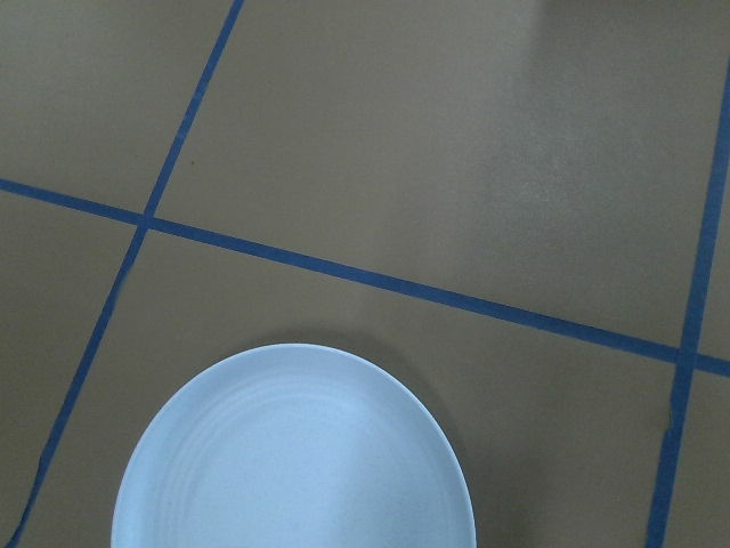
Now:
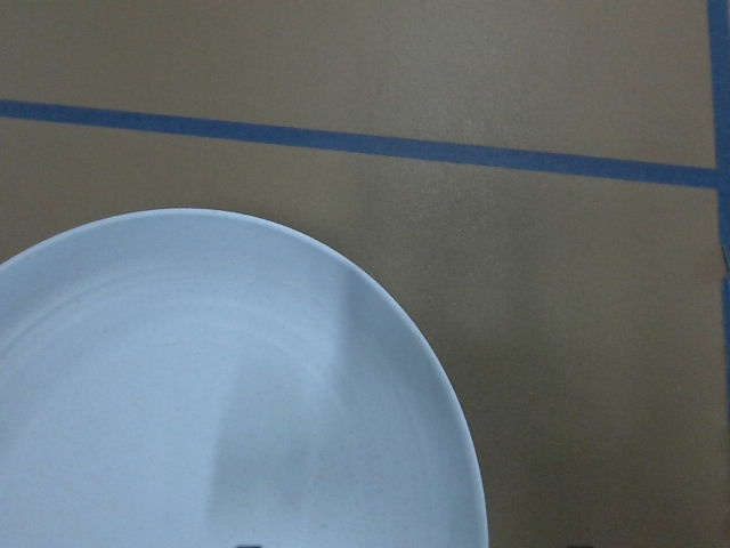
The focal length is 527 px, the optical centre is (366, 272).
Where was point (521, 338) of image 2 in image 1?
[521, 450]
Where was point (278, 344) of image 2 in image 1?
[367, 432]
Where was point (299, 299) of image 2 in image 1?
[382, 408]
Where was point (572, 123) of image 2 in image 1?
[581, 300]
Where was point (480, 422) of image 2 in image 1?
[487, 500]
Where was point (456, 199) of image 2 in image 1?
[492, 346]
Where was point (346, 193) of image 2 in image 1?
[419, 331]
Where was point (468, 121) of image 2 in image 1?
[508, 288]
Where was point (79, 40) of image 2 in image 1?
[251, 192]
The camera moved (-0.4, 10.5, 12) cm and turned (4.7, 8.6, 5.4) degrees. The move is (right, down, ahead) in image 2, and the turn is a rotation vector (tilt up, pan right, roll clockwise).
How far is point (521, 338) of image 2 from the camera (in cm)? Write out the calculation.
In image 1: (521, 450)
Lens distortion: small
Corrected for the turn = (521, 450) rotated by (-4.7, -8.6, -5.4) degrees = (459, 481)
Shift in y = 481 - 338 = 143 px
Pixels from centre = 481 - 272 = 209 px
Depth = (focal length × move down - pixels from centre × move ahead) / shift = (527 × 10.5 - 209 × 12) / 143 = (5533.5 - 2508) / 143 = 3025.5 / 143 = 21.2 cm
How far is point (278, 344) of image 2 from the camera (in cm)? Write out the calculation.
In image 1: (367, 432)
Lens distortion: small
Corrected for the turn = (367, 432) rotated by (-4.7, -8.6, -5.4) degrees = (304, 485)
Shift in y = 485 - 344 = 141 px
Pixels from centre = 485 - 272 = 213 px
Depth = (focal length × move down - pixels from centre × move ahead) / shift = (527 × 10.5 - 213 × 12) / 141 = (5533.5 - 2556) / 141 = 2977.5 / 141 = 21.1 cm
